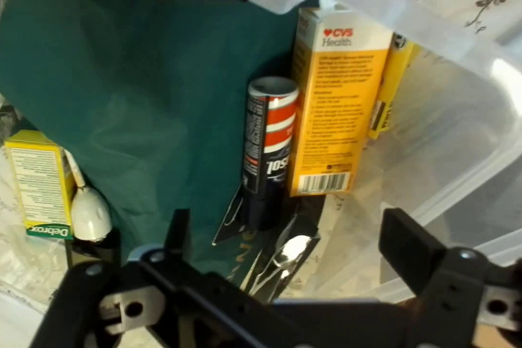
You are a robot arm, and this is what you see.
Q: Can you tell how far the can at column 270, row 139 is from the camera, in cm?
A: 25.7 cm
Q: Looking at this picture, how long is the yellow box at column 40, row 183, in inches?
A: 4.2 in
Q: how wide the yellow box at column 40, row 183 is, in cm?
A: 5.2 cm
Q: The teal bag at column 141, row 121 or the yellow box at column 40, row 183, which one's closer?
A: The teal bag
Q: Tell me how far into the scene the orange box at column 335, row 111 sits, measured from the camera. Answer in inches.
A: 9.7 in
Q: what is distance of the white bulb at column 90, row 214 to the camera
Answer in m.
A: 0.325 m
